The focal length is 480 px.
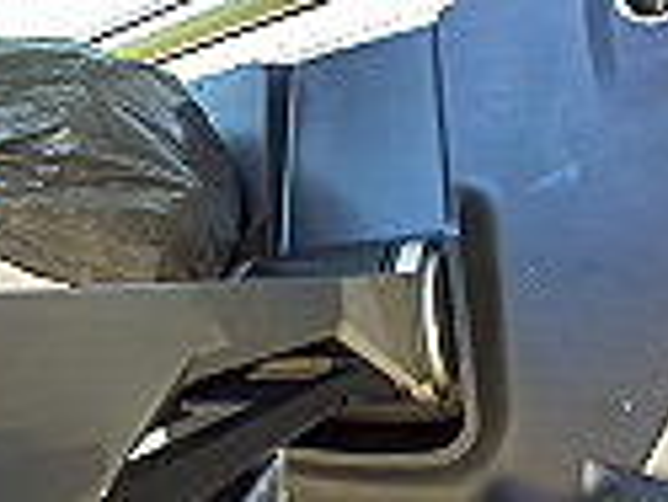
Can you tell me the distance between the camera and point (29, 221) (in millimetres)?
306

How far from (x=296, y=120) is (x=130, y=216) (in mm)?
253

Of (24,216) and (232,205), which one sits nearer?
(24,216)

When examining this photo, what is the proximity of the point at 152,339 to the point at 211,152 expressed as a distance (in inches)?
10.44

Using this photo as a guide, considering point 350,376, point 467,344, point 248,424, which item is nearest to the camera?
point 248,424

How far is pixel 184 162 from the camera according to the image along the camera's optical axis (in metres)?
0.363

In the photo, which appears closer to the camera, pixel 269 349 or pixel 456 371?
pixel 269 349

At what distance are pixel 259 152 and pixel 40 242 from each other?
0.236 metres

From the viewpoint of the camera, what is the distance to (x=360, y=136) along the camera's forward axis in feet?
1.562

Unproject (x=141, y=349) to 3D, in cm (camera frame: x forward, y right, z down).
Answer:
(15.9, -6.1, 3.2)

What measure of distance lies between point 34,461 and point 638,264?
371mm

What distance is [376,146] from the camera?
1.494ft

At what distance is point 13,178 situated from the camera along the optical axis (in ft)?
1.011

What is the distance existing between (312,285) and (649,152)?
0.289 m

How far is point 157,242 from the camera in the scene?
1.116ft

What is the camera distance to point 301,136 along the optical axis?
0.523 m

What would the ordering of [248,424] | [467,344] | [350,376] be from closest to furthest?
1. [248,424]
2. [350,376]
3. [467,344]

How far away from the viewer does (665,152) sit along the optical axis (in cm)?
34.4

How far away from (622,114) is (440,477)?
311mm

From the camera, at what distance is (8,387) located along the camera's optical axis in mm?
127

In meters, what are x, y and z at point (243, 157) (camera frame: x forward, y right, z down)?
(0.499, -0.091, -0.095)

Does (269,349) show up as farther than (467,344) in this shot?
No

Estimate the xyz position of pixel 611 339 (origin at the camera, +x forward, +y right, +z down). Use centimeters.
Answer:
(34.1, 20.4, 6.5)
